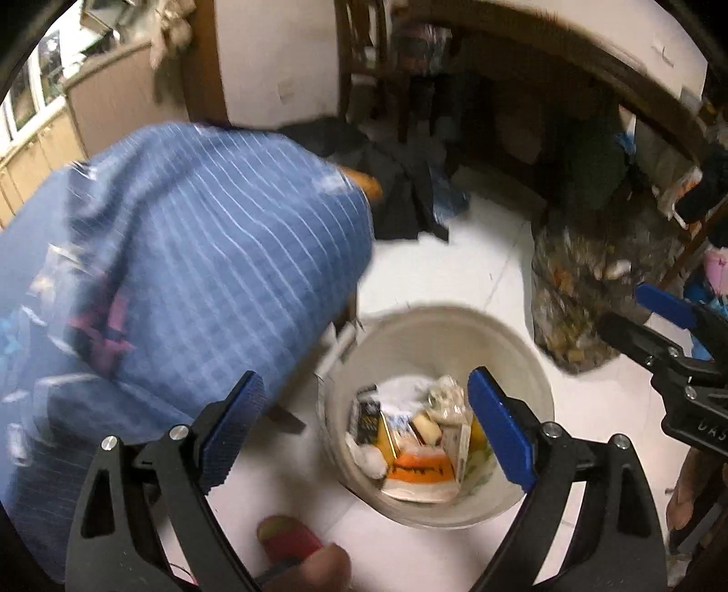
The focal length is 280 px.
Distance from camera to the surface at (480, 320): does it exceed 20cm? Yep.
